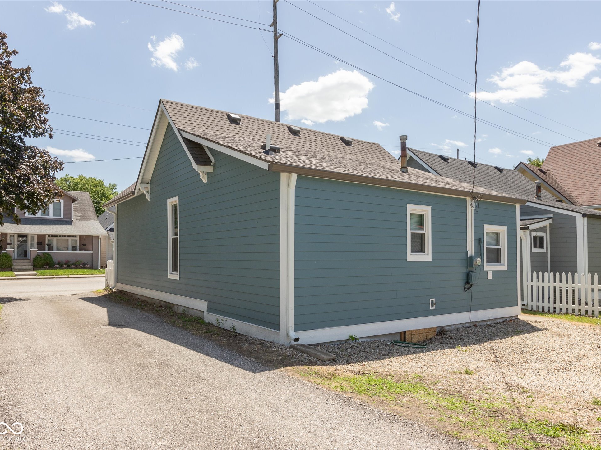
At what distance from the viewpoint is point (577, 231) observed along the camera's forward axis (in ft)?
50.0

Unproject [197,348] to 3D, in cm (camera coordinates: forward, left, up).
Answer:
(785, 183, -220)

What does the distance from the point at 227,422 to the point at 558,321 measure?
10.9m

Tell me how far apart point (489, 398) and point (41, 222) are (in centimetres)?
3562

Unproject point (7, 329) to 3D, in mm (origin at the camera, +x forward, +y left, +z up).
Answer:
(9756, 6457, -2306)

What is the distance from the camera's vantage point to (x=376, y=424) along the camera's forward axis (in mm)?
4532

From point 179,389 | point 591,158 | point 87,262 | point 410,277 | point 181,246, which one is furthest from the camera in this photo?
point 87,262

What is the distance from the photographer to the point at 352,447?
3.97 m

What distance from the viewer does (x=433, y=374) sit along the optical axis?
6634mm

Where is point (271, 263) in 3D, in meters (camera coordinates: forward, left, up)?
(8.07, 0.52, -0.71)

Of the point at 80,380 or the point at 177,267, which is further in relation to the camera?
the point at 177,267

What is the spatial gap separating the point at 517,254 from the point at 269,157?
26.5 ft

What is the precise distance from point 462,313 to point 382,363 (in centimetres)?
429

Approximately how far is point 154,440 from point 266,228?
462cm

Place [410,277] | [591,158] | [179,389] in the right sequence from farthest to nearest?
[591,158] → [410,277] → [179,389]

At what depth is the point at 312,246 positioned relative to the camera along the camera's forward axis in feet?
26.3

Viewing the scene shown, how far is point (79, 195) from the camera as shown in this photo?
1545 inches

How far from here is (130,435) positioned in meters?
4.20

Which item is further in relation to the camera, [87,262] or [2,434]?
[87,262]

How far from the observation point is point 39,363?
6885mm

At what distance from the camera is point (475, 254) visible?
11.1 meters

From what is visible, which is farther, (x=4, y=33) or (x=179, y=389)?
(x=4, y=33)

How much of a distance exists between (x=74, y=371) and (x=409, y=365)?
5.13 meters
